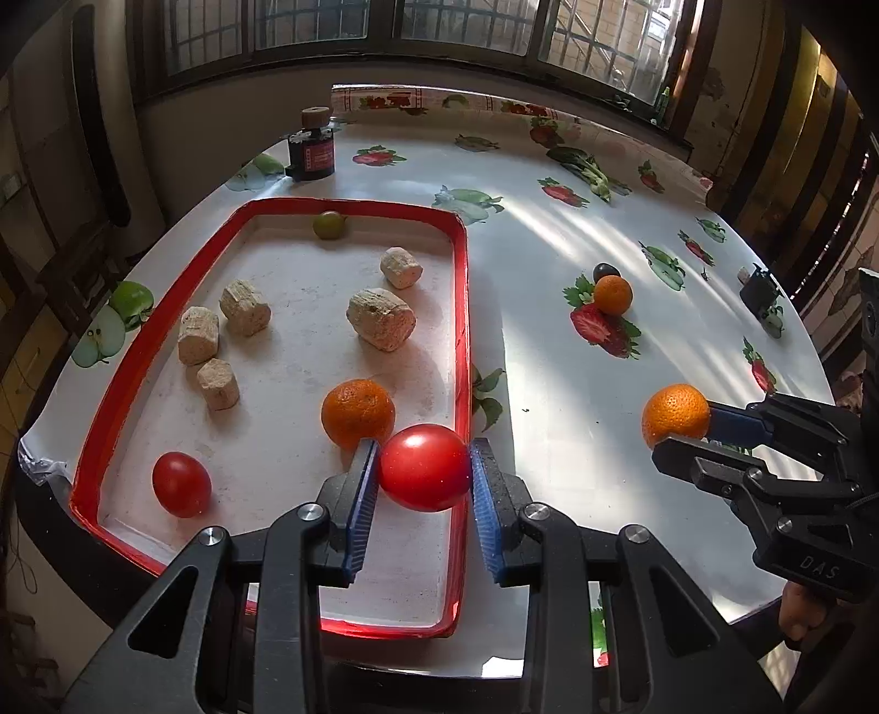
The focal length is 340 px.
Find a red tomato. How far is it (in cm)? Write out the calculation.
Location: (424, 467)
Edges: (424, 423), (424, 512)
Size in the image = 512 - 423 = 89 px
True size: about 3.0 cm
Depth = focal length * true size / size in the image = 340 * 3.0 / 89 = 11.5 cm
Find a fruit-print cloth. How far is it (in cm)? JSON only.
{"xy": [550, 275], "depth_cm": 28.8}
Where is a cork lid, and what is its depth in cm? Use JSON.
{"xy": [316, 116], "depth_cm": 30.3}
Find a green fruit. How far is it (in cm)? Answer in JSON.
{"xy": [328, 226], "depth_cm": 27.1}
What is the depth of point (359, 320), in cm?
19.5
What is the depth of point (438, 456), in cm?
10.6
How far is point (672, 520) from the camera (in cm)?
16.1
